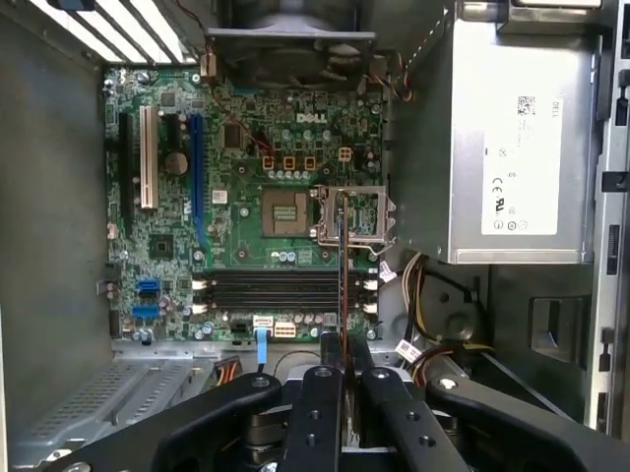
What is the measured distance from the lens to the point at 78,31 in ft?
0.91

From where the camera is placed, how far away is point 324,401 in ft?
0.32

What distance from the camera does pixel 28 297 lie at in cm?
25.1

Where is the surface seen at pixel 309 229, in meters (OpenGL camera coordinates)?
(-0.006, 0.010, -0.347)

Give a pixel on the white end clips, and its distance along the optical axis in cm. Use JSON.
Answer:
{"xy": [368, 286], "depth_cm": 33.7}

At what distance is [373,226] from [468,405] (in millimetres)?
259

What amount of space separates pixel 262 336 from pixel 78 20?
0.27 metres

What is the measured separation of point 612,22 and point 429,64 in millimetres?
91

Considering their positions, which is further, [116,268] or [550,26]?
[116,268]

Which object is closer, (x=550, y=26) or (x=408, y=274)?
(x=550, y=26)

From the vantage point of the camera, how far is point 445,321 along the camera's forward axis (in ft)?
1.21

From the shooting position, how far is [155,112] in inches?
13.00

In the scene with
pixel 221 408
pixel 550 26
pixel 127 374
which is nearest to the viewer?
pixel 221 408

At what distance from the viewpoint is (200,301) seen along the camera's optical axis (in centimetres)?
33.1

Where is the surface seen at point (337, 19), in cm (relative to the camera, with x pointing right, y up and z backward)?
(1.1, 11.6, -20.3)

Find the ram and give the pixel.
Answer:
(343, 261)

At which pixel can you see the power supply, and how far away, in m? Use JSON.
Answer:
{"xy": [511, 147], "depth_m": 0.207}

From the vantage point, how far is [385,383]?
4.33 inches

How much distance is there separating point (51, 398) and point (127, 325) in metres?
0.08

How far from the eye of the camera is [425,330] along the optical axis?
353 mm
